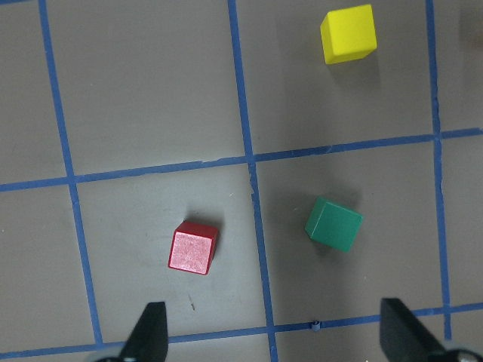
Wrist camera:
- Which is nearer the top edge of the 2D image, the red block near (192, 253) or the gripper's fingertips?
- the red block near (192, 253)
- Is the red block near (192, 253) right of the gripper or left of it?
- left
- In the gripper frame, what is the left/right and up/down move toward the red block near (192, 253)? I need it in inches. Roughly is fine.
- left by 3 in, then down by 2 in
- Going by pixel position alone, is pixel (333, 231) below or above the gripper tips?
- above
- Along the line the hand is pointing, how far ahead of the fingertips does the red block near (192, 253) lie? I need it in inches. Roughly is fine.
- 9 in
